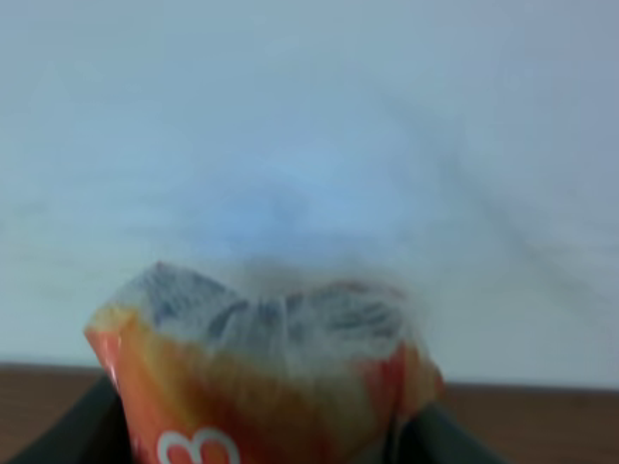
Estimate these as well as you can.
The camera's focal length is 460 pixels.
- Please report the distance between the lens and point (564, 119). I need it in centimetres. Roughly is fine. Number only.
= 22
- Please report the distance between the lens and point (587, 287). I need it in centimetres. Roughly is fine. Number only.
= 30
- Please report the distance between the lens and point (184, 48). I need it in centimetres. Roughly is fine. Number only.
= 18
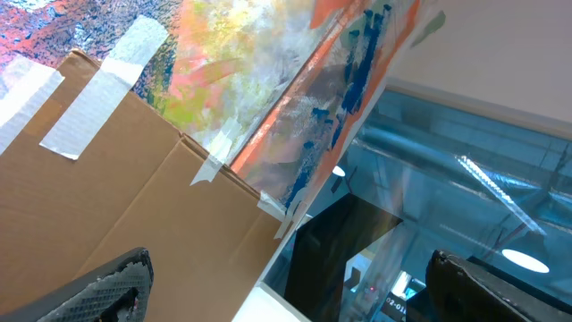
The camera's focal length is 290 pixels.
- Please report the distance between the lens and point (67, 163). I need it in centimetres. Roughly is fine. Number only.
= 41
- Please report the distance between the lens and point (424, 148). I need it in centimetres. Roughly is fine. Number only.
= 108
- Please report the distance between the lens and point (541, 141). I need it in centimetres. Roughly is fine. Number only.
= 94
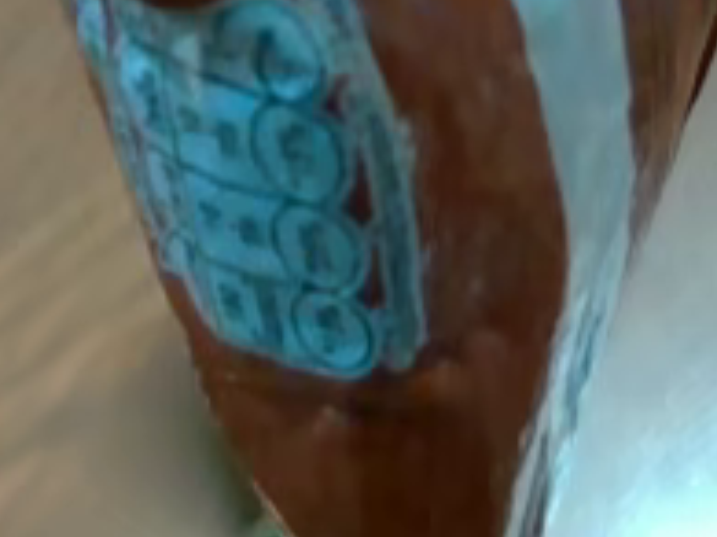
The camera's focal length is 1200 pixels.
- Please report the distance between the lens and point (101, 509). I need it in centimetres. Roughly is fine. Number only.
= 38
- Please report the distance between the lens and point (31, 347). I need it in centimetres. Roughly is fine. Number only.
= 38
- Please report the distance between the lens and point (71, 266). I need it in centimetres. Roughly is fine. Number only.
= 37
